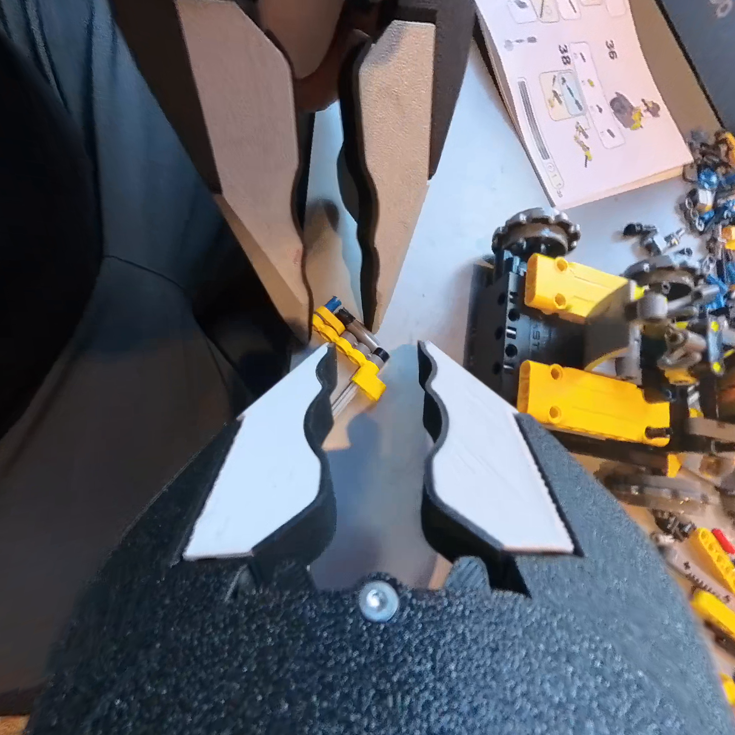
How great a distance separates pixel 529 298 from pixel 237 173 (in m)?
0.117

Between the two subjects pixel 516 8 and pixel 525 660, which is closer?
pixel 525 660

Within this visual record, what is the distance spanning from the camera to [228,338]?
0.303 meters

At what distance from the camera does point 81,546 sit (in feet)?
0.638

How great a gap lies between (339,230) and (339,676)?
16.6 centimetres

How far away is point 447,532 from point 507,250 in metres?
0.148

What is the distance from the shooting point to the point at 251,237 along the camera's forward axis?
0.115m

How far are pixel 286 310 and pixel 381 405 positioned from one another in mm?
59

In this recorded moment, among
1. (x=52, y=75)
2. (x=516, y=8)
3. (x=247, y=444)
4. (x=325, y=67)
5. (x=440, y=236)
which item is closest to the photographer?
(x=247, y=444)

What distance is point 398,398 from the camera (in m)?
0.160

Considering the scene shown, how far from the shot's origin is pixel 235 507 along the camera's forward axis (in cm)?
7.0

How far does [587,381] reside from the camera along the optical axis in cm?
13.8

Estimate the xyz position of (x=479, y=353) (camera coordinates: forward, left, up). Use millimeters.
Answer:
(160, -53, 6)

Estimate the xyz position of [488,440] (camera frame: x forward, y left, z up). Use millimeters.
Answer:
(85, -31, -19)

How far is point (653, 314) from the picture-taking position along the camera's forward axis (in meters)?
0.104

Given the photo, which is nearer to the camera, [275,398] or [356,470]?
[275,398]

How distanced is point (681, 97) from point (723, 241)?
121 mm

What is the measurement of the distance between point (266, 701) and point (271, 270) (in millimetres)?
112

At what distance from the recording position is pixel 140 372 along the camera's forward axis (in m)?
0.228

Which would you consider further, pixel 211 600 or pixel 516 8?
pixel 516 8

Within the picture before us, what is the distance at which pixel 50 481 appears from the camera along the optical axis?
7.72 inches

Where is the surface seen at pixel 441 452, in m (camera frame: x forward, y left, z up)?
(0.082, -0.018, -0.021)

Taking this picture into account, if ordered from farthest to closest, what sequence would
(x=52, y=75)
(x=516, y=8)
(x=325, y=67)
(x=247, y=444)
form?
(x=52, y=75), (x=516, y=8), (x=325, y=67), (x=247, y=444)
